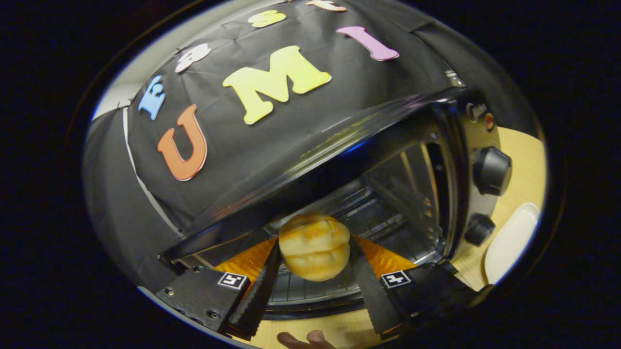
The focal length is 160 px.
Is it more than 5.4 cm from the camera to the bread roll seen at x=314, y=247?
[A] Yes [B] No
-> A
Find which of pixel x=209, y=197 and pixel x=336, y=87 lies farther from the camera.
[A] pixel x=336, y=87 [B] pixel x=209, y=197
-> B
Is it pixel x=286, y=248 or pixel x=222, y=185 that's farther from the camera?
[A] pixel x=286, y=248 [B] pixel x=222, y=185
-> B
